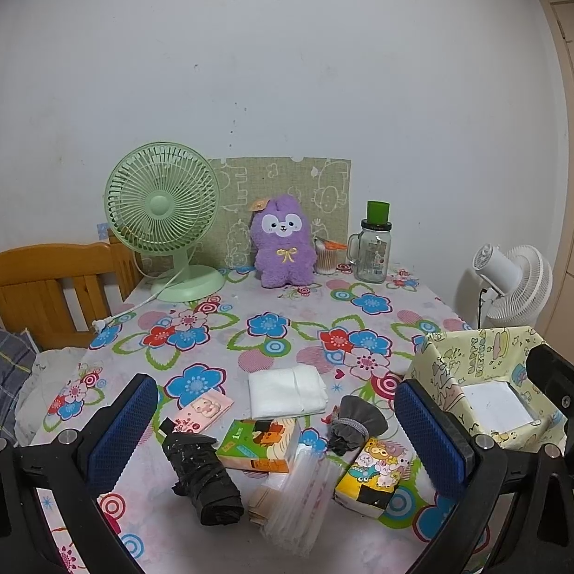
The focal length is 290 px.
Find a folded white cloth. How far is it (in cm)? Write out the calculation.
Position in the image: (287, 392)
Edge pixels: (249, 398), (326, 386)
Apparent size = √((326 − 249)² + (398 − 386)²) = 78 px
Physical size ≈ 9.4 cm
Distance = focal length × physical size / apparent size = 290 × 9.4 / 78 = 34.9 cm
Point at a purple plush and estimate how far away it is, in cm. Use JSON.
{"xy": [282, 248], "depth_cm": 61.1}
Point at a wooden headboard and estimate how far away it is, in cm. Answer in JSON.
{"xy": [38, 286], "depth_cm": 66.7}
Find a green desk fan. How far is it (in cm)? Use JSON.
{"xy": [164, 217], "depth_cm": 45.6}
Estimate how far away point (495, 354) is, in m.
0.286
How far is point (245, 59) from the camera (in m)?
0.515
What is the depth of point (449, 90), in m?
0.557
